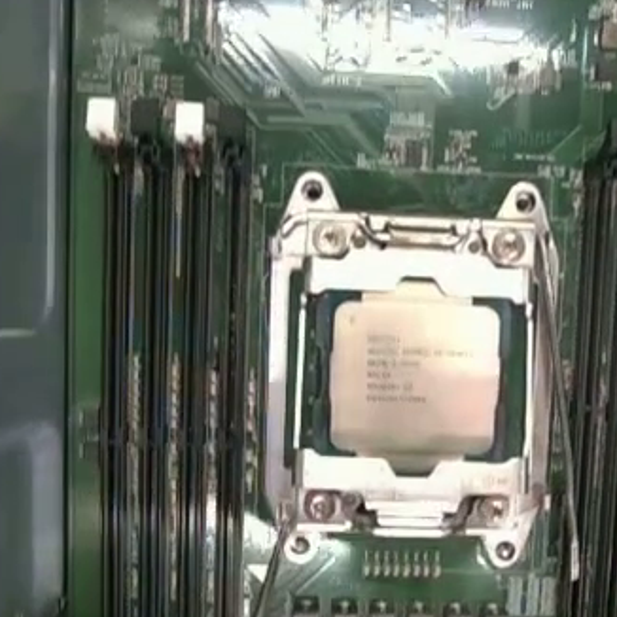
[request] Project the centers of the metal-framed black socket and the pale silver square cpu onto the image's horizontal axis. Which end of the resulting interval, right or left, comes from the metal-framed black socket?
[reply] left
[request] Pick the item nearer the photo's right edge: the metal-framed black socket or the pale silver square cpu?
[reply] the pale silver square cpu
